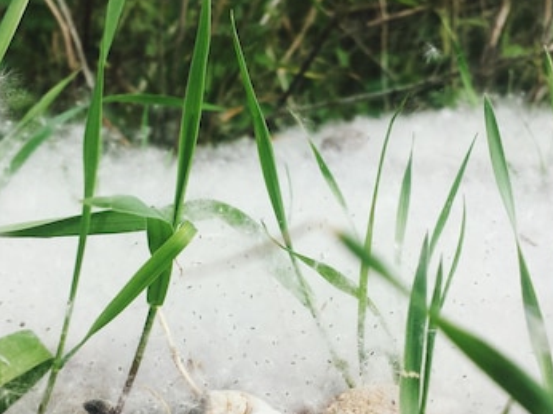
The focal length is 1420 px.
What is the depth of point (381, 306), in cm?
81.4
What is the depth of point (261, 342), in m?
0.776
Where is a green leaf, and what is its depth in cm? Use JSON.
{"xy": [523, 390], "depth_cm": 52.6}
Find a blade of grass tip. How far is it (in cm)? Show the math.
Location: (278, 203)
Edge pixels: (234, 18), (346, 382)
Apparent size = sqrt((346 - 234)^2 + (382 - 18)^2) = 381 px
Physical size ≈ 18.9 cm
Depth = focal length * physical size / apparent size = 1420 * 18.9 / 381 = 70.4 cm
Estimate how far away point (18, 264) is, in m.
0.869
